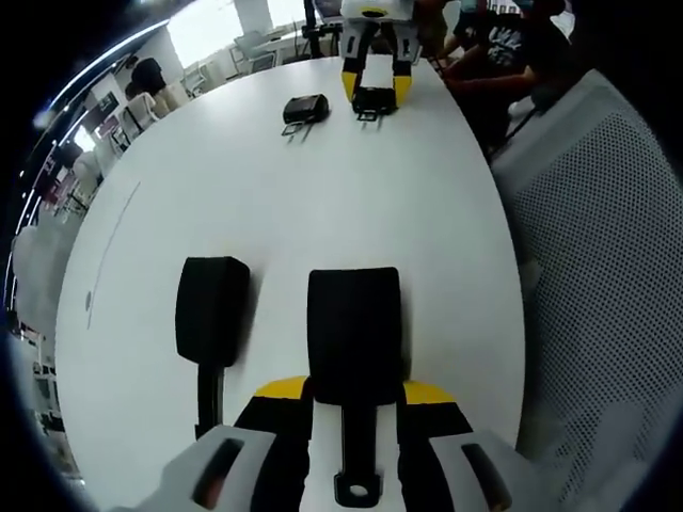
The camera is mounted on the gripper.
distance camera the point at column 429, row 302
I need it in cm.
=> 13.7 centimeters, roughly.
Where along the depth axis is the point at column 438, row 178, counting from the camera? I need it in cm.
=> Roughly 17.4 centimeters from the viewpoint.
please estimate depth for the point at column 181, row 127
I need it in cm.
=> Its depth is about 32.0 centimeters.
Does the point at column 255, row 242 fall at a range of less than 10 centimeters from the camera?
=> No
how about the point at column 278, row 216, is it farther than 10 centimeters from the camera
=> Yes
